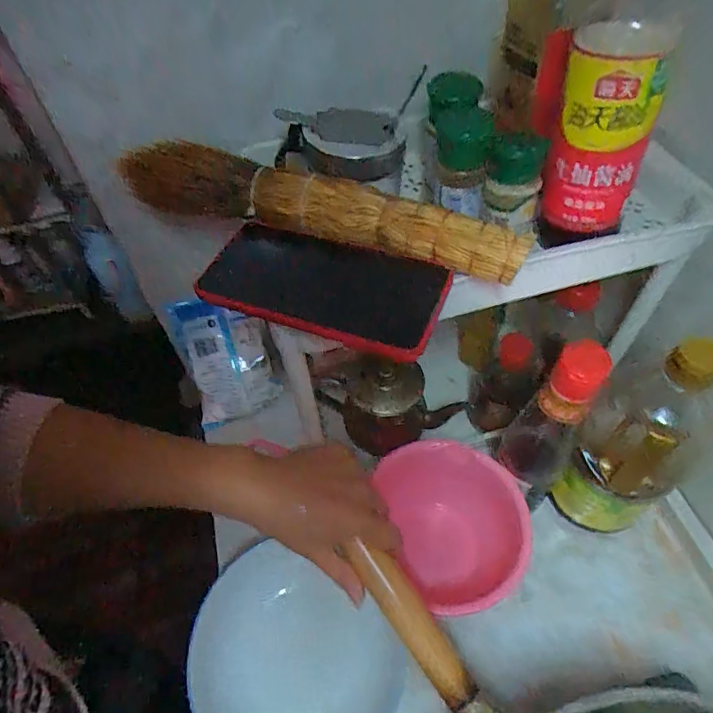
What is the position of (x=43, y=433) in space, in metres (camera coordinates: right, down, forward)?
(-0.204, 0.050, 0.314)

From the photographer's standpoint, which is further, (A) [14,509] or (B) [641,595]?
(B) [641,595]

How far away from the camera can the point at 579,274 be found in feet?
1.190

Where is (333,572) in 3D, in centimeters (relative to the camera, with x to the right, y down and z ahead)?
(-1.6, 15.6, 34.7)

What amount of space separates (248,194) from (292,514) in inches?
8.96

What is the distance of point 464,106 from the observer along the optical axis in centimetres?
38.0

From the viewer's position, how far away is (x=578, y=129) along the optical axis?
32.2cm

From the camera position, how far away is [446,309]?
35.0 centimetres

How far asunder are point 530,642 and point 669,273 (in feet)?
1.220

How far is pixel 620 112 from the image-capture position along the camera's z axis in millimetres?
304

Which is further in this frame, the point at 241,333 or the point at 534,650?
the point at 241,333

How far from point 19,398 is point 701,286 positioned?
55.5 cm

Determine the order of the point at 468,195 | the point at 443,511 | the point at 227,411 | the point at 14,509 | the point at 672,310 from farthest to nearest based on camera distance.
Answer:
the point at 227,411
the point at 443,511
the point at 672,310
the point at 468,195
the point at 14,509

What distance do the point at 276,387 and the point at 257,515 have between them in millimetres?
294

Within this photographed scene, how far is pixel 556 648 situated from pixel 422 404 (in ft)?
0.882

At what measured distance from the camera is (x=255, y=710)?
1.409 feet

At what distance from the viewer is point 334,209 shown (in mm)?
324

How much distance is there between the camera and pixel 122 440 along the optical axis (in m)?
0.330

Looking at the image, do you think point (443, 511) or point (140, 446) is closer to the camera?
point (140, 446)

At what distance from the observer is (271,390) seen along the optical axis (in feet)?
2.005

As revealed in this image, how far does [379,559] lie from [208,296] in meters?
0.218

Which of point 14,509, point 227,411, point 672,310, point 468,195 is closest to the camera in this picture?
point 14,509

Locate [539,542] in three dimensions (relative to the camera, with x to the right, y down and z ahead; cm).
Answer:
(19.7, 20.1, 52.0)
